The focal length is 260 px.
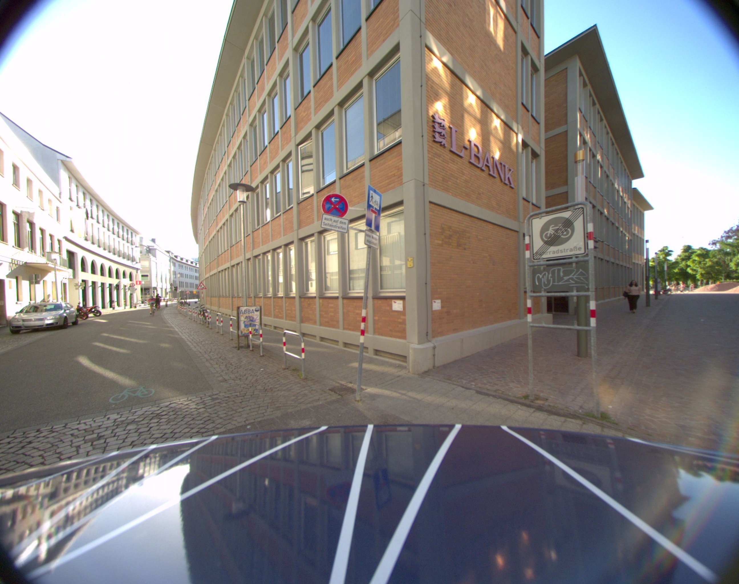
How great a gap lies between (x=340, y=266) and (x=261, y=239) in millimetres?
6413

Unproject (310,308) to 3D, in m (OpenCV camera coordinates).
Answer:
(-1.92, 0.44, 8.29)

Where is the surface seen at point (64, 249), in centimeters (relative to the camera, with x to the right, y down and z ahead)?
(-3005, -446, 2541)

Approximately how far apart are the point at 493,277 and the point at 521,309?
2147 mm

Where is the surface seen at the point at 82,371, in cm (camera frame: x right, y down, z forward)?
(-652, 173, 587)

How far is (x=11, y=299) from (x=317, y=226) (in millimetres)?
24013

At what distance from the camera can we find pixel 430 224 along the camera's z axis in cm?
539

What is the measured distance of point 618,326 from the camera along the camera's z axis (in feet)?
33.2

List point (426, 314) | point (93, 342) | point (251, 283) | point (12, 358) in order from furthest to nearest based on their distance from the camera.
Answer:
1. point (251, 283)
2. point (93, 342)
3. point (12, 358)
4. point (426, 314)

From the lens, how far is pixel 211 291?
81.1ft

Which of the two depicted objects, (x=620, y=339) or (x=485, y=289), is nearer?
(x=485, y=289)

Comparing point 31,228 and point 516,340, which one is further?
point 31,228

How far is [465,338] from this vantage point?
20.6 ft

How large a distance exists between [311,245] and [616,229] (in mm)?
26711

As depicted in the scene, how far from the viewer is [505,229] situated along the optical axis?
25.2ft

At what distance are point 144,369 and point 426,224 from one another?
23.5 feet

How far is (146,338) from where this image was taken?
1025cm

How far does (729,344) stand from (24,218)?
3508 cm

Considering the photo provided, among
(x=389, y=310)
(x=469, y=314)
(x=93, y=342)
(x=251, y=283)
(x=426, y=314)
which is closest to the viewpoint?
(x=426, y=314)

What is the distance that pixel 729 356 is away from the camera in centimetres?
578

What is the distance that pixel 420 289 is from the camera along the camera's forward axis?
200 inches

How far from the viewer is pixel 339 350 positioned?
706 centimetres

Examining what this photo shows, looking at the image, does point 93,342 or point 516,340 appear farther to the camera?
point 93,342
